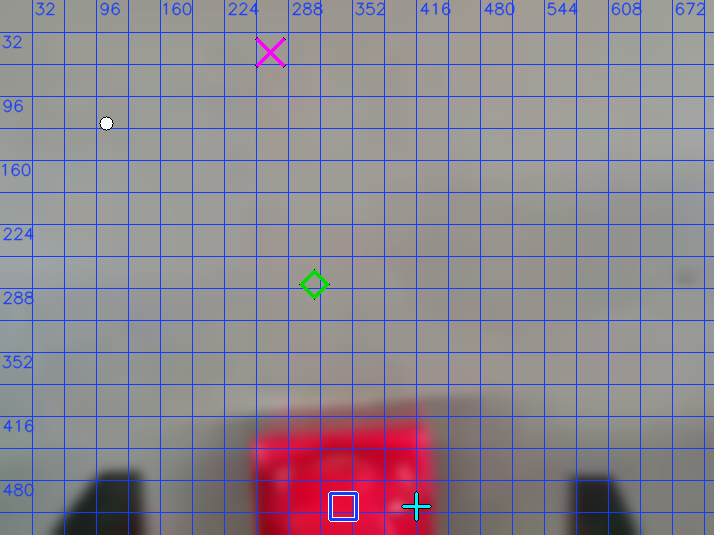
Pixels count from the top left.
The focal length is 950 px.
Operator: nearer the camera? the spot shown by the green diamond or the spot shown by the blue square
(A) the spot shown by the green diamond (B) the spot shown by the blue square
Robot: (B)
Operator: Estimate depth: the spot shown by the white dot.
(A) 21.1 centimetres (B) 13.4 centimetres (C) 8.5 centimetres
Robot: (A)
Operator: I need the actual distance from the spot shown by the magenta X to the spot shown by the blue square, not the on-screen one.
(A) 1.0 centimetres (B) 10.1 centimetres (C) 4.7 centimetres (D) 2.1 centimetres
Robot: (B)
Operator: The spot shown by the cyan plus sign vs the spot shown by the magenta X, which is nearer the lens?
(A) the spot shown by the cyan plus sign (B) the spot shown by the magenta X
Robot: (A)
